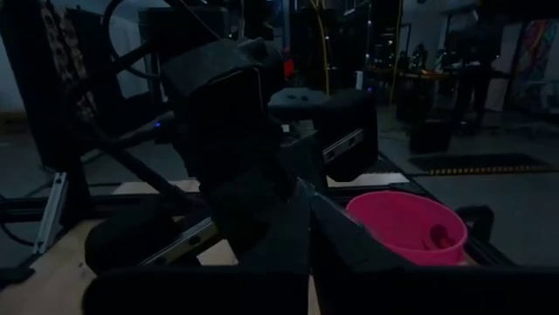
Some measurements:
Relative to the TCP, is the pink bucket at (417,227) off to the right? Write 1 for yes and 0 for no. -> 1
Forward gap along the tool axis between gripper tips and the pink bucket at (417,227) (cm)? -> 26.1 centimeters in the pointing direction.
